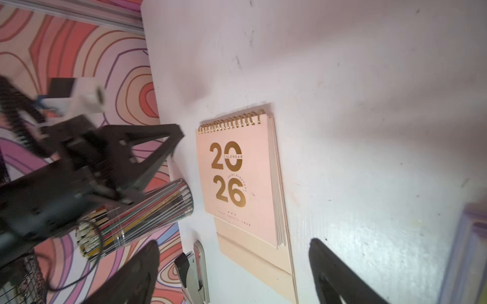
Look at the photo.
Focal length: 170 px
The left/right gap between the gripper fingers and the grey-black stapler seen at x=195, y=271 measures 0.095 m left.
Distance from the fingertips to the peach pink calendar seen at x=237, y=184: 0.149 m.
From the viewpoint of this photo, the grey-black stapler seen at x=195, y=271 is 0.390 m away.
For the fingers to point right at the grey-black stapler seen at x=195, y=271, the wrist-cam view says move down.
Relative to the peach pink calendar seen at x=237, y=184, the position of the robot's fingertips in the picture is lower.
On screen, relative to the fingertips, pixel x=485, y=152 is higher.
